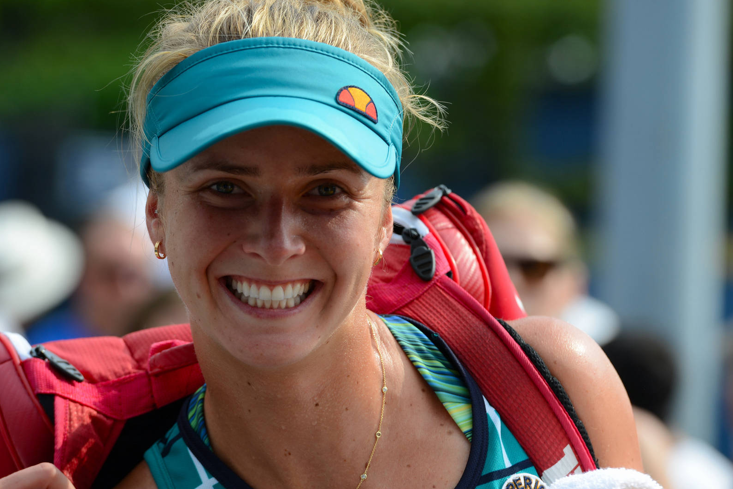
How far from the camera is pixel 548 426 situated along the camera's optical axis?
317cm

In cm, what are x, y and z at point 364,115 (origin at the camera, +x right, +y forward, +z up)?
(0, 296, 21)

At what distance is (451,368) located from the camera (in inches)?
136

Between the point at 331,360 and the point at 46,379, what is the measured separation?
0.53 meters

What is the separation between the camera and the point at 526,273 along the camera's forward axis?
24.0 feet

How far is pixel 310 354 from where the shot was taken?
3.11m

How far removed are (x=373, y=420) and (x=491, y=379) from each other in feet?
0.74

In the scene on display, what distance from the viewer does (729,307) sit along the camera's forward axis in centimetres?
1735

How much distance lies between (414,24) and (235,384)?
3085 cm

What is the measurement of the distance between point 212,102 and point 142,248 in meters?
7.16

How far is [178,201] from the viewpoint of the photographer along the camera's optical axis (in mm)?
3043

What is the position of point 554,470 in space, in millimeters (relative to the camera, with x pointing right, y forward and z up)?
(317, 3108, -379)

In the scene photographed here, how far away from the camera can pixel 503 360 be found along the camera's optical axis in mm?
3307

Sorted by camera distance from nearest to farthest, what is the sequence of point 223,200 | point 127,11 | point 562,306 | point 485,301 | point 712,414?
point 223,200
point 485,301
point 562,306
point 712,414
point 127,11

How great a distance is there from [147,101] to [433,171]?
29692 mm

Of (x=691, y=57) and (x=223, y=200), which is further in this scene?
(x=691, y=57)

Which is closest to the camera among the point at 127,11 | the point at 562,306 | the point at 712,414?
the point at 562,306

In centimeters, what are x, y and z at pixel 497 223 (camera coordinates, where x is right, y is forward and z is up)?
(54, 757, 8)

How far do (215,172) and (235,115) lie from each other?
13 cm

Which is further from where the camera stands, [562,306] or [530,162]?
[530,162]

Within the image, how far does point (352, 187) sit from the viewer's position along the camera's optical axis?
2996 millimetres

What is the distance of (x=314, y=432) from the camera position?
3.24 meters

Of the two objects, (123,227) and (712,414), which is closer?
(123,227)
